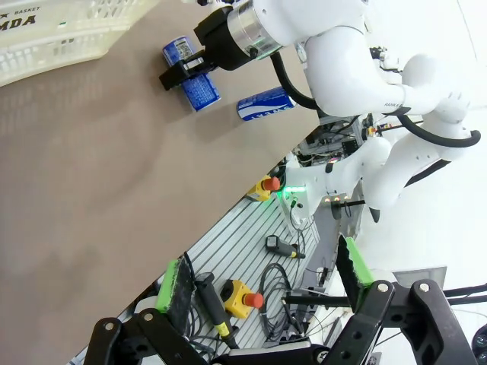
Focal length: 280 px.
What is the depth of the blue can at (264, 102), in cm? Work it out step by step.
Real size ≈ 5.0 cm
Opposite edges: (262, 92), (268, 114)
Size in the image = √((268 − 262)² + (114 − 92)²) = 23 px
Distance = focal length × real size ÷ size in the image = 280 × 5.0 ÷ 23 = 60.9 cm
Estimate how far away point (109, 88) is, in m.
0.355
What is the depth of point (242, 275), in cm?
77.1
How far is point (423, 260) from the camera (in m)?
3.067
